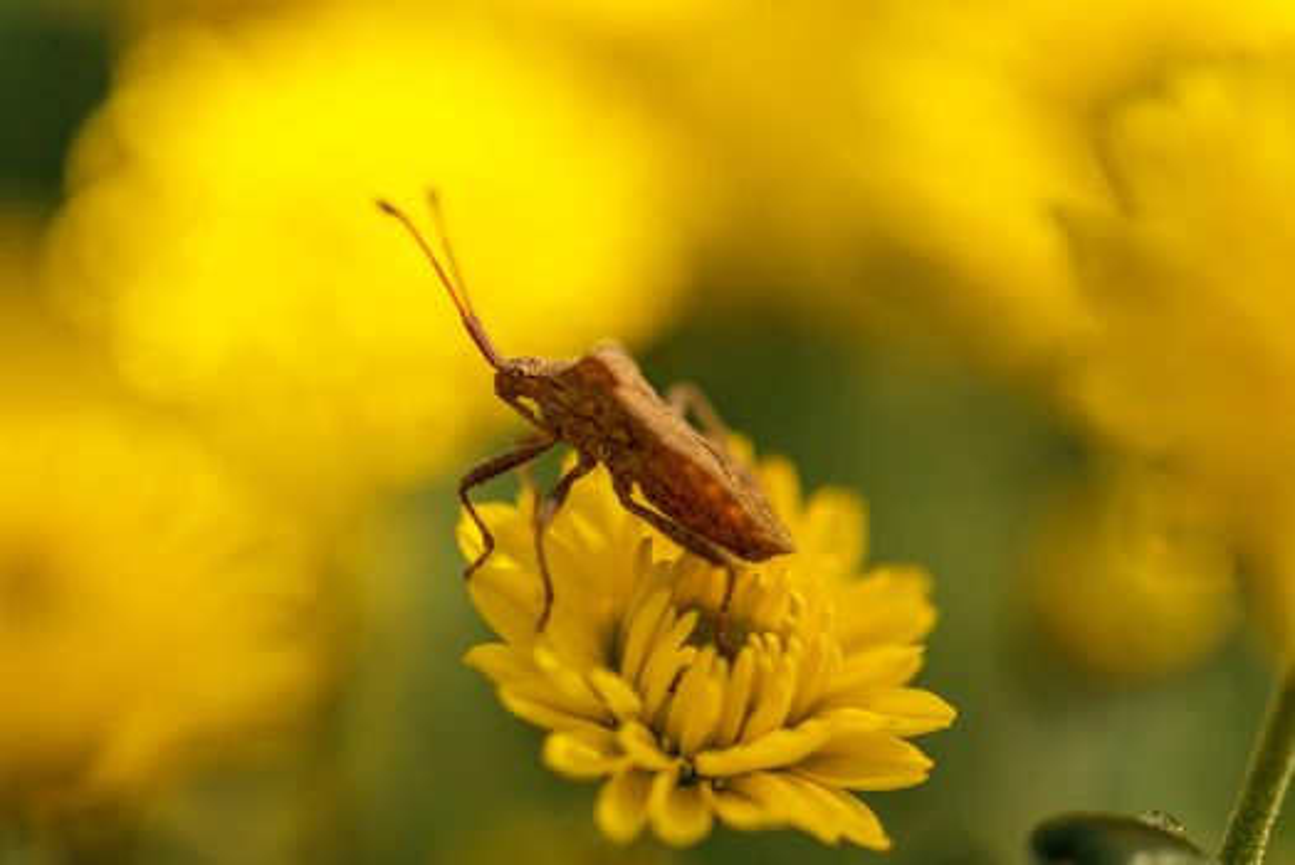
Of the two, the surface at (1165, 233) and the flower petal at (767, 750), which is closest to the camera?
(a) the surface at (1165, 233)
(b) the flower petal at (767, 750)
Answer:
b
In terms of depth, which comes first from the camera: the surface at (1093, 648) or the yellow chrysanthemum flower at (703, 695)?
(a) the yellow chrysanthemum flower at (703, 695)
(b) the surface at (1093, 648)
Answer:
a
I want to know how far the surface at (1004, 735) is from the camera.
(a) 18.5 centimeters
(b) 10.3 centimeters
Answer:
a
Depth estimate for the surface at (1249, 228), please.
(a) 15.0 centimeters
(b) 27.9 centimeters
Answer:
a
